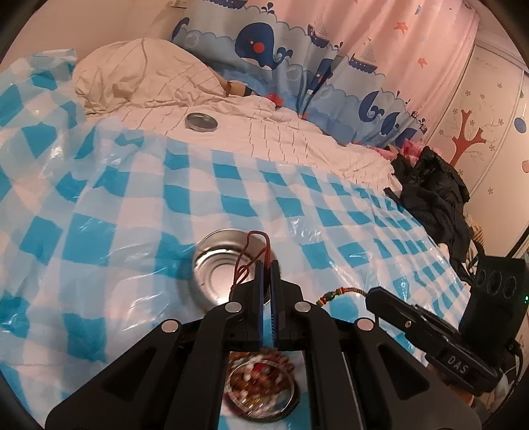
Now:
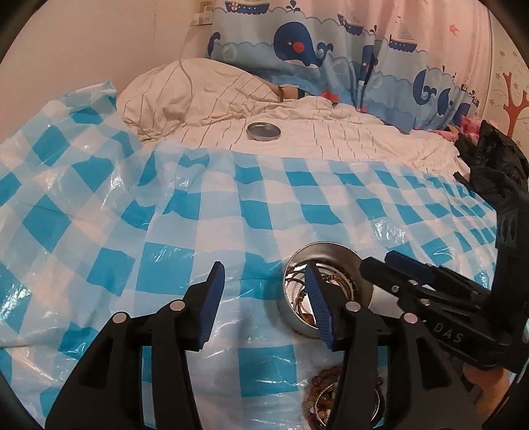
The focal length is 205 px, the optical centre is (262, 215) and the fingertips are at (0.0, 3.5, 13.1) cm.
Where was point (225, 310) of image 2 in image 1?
[140, 285]
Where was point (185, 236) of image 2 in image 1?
[109, 211]
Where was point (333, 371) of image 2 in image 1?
[243, 353]
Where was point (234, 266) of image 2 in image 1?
[150, 243]
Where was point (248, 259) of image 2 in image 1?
[164, 238]
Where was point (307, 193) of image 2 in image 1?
[230, 186]
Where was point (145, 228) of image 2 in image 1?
[75, 200]
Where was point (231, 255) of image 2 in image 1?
[149, 233]
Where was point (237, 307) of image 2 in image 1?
[152, 283]
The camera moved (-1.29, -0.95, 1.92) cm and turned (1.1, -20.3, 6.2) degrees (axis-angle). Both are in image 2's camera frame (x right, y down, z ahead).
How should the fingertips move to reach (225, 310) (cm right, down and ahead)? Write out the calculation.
Match in image 1: (140, 285)
Lens distortion: too large to triangulate
Depth ≈ 19.2 cm
Right of the camera ≈ -3.9 cm
Down from the camera ≈ 9.7 cm
Offset = (right, down, depth) − fingertips = (-3.9, 9.7, 19.2) − (0.0, 3.5, 13.1) = (-3.9, 6.2, 6.1) cm
Between the fingers? no
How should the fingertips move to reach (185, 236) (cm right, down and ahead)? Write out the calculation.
Match in image 1: (109, 211)
Lens distortion: too large to triangulate
Depth ≈ 22.2 cm
Right of the camera ≈ -8.9 cm
Down from the camera ≈ 2.4 cm
Offset = (right, down, depth) − fingertips = (-8.9, 2.4, 22.2) − (0.0, 3.5, 13.1) = (-8.9, -1.1, 9.1) cm
Between the fingers? no
